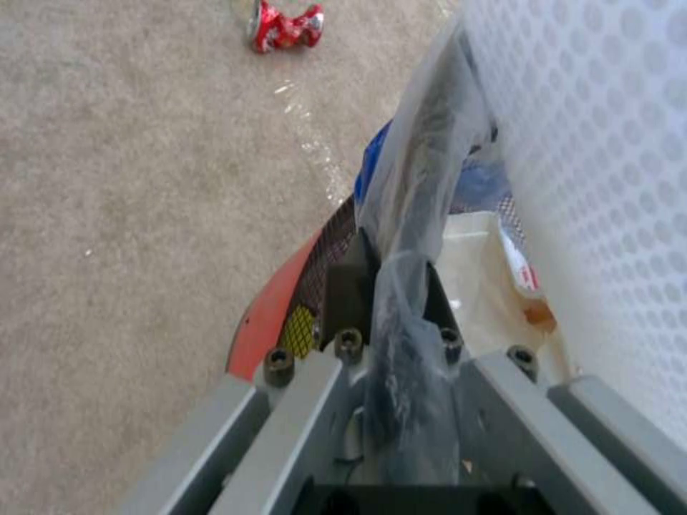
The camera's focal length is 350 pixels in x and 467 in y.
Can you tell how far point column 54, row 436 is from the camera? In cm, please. 31.3 cm
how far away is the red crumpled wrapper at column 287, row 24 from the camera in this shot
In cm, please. 56.6 cm
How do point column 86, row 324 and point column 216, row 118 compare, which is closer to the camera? point column 86, row 324
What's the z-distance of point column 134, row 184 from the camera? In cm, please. 42.0 cm
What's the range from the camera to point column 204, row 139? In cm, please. 48.0 cm
